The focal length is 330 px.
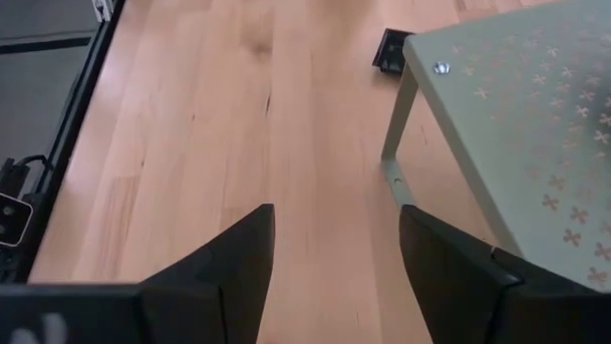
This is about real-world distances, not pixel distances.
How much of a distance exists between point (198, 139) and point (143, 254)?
0.426 feet

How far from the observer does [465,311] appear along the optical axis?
0.231ft

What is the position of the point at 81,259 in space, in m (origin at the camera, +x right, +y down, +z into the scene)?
(-0.216, 0.084, 0.311)

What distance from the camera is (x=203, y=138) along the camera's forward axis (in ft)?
1.179

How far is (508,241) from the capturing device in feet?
0.452

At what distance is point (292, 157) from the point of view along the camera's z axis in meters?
0.337

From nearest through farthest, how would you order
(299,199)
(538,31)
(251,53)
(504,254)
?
(504,254), (538,31), (299,199), (251,53)

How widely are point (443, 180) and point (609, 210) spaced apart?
0.173 m

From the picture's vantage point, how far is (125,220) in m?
0.324

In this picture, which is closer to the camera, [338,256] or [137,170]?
[338,256]

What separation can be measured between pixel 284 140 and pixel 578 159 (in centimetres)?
25.0

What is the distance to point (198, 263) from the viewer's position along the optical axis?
65 millimetres

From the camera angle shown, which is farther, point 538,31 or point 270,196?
point 270,196

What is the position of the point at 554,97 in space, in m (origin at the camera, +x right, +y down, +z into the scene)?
(0.127, -0.038, 0.164)

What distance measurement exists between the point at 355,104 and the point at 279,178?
11.9 cm

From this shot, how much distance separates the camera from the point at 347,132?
13.53 inches

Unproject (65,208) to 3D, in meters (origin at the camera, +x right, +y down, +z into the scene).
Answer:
(-0.253, 0.038, 0.339)

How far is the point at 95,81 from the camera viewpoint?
1.384ft

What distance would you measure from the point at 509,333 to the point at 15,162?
0.435m

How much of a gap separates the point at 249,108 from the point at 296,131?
0.065 m

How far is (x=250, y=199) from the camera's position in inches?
12.63

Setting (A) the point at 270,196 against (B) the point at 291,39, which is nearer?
(A) the point at 270,196

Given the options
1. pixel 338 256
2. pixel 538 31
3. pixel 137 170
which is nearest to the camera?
pixel 538 31
